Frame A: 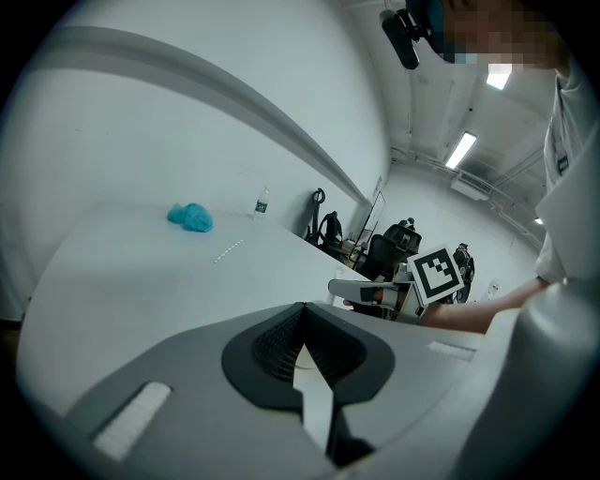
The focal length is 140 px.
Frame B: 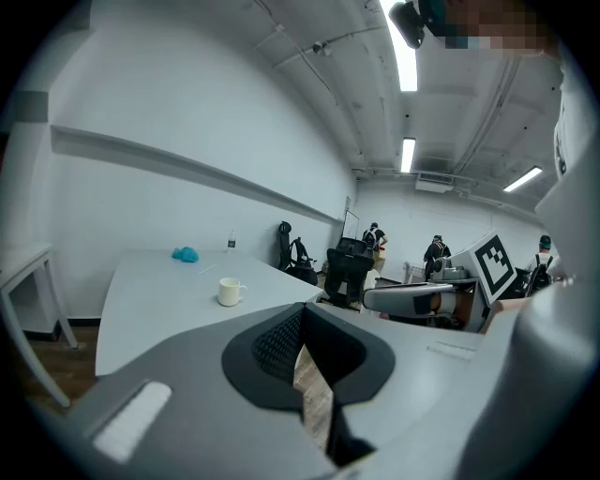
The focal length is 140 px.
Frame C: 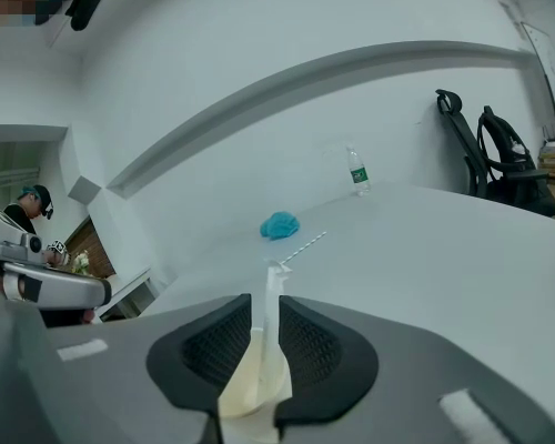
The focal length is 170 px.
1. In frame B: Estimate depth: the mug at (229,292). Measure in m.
around 0.49 m
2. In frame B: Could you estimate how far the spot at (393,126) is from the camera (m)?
around 1.96 m
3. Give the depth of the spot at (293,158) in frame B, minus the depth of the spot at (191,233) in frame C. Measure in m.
0.68 m
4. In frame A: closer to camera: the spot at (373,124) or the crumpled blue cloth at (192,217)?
the crumpled blue cloth at (192,217)
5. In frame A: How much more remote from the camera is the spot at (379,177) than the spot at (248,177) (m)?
around 2.17 m
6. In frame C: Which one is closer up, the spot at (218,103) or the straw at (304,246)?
the straw at (304,246)
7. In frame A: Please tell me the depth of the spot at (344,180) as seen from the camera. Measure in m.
around 2.09 m
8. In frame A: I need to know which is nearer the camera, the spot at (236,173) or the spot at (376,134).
the spot at (236,173)
